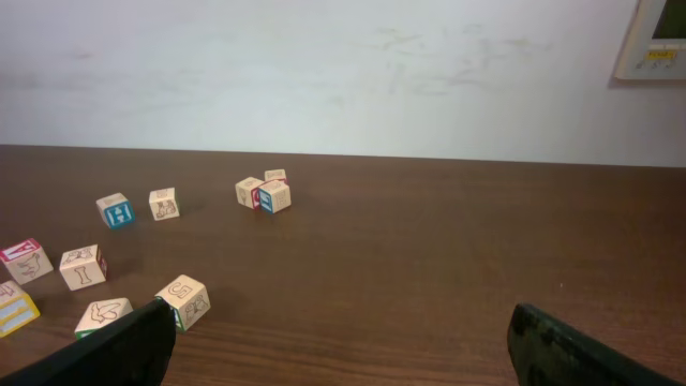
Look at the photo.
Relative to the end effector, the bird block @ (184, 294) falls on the left.
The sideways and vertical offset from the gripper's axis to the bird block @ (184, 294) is 13.3 cm left and 13.1 cm down.
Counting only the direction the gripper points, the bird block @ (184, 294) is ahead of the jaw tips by 16.0 cm.
